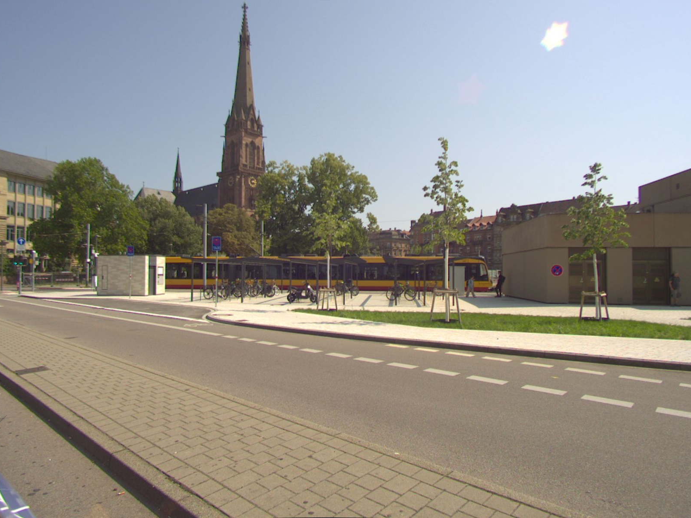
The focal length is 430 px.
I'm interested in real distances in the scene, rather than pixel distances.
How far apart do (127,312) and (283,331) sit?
1125cm

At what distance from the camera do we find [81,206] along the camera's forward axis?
67.3 m

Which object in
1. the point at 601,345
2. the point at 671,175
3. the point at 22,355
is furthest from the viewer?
the point at 671,175

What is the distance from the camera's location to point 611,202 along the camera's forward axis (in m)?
15.7

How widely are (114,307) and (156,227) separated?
194 ft

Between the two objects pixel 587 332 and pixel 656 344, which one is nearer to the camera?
pixel 656 344

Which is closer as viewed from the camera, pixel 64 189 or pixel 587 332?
pixel 587 332

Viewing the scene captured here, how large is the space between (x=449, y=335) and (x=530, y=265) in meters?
16.9

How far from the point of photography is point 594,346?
924 centimetres

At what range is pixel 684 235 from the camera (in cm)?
2203

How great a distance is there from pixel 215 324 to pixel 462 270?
21651 millimetres

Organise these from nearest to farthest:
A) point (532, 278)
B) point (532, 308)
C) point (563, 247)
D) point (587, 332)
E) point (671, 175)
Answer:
point (587, 332)
point (532, 308)
point (563, 247)
point (532, 278)
point (671, 175)

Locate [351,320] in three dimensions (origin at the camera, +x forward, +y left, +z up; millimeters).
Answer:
(15279, -189, -2130)

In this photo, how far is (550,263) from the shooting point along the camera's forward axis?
22627 mm

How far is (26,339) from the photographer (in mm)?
8963

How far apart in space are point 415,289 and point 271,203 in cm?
4328

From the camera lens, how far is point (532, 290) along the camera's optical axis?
25005 mm

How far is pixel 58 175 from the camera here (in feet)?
231

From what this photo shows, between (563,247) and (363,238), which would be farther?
(363,238)

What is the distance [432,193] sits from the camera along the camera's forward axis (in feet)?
46.4

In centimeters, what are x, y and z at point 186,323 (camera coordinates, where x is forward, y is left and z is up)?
(1420, 532, -210)

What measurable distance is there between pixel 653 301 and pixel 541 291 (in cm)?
517

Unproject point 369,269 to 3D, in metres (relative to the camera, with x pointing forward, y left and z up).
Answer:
(39.56, -2.17, -0.95)
